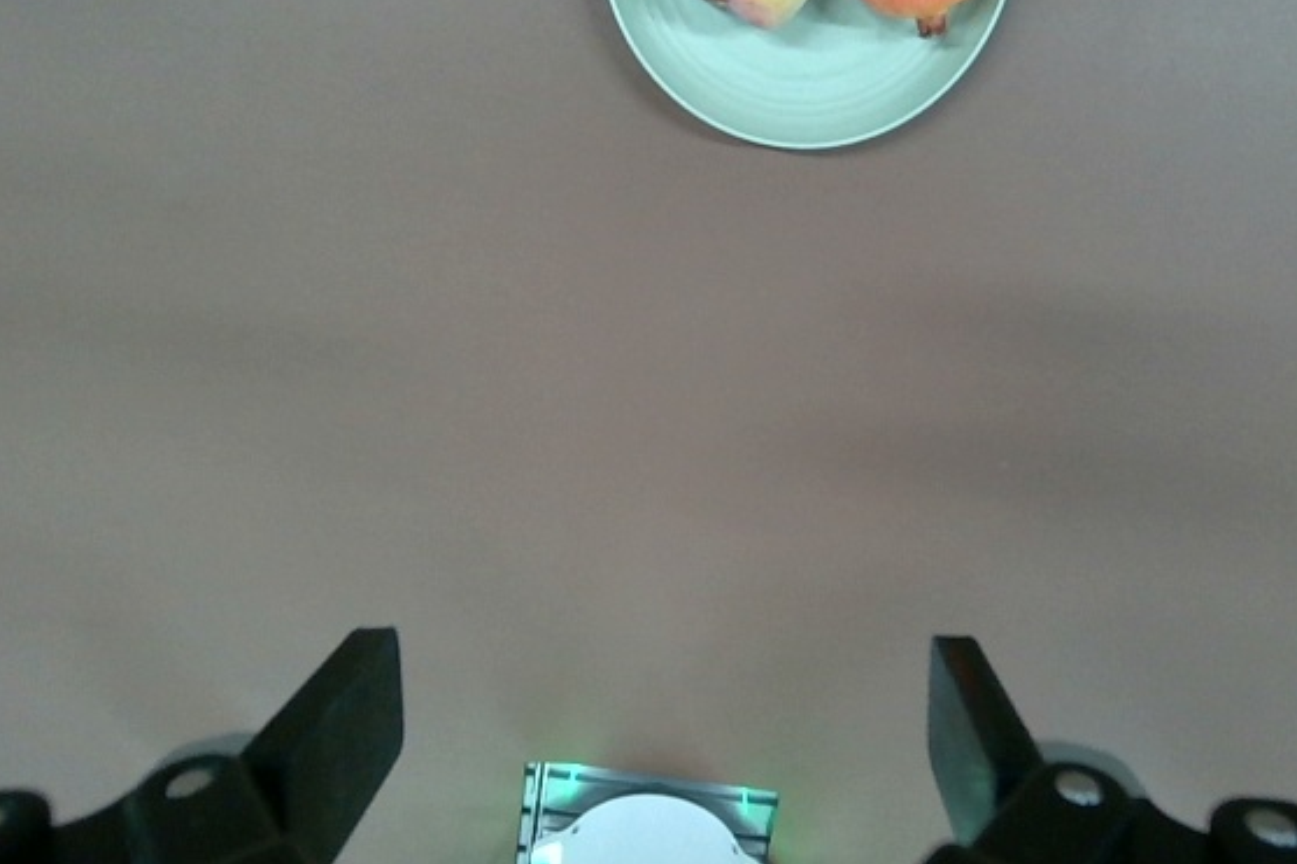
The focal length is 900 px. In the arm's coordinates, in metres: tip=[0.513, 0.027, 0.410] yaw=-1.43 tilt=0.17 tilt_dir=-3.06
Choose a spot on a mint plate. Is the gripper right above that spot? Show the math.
Mint plate: at (797, 91)
Spot straight below the gripper: (714, 236)
Error right in the image ≈ 0.050 m
Error up in the image ≈ 0.086 m
Image right, in the arm's axes = (cos(yaw), sin(yaw)) = (cos(-1.43), sin(-1.43)) = (0.140, -0.990)
Image up, in the arm's axes = (-sin(yaw), cos(yaw)) = (0.990, 0.140)
Move = error right × image right + error up × image up = 0.050 × (0.140, -0.990) + 0.086 × (0.990, 0.140) = (0.092, -0.037) m
New position = tip + move = (0.513, 0.027) + (0.092, -0.037) = (0.605, -0.010) m
Length of the move = √(0.092² + (-0.037)²) = 0.099 m
Lined up (within 0.02 m)? 0.099 ≥ 0.02, so no
